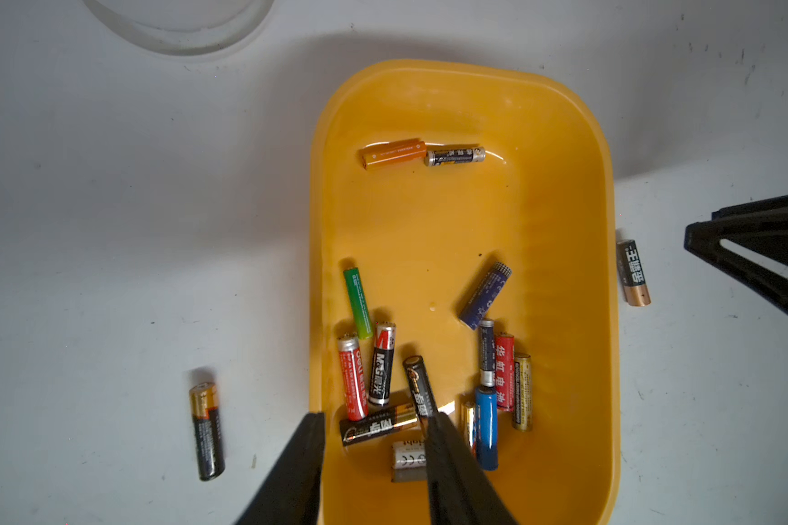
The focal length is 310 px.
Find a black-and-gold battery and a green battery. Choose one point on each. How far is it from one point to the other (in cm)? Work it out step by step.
Black-and-gold battery: pixel (202, 394), depth ≈ 17.7 cm
Green battery: pixel (353, 277), depth ≈ 19.4 cm
Gap in the image plane ≈ 10.6 cm
Depth gap = 19.4 − 17.7 = 1.7 cm
Total distance = √(gap in the image plane² + depth gap²) = √(10.6² + 1.7²) = 10.7 cm
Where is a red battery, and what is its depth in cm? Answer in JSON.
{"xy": [504, 341], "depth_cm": 20.8}
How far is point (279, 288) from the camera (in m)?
0.197
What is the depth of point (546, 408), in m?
0.200
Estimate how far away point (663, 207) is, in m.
0.253
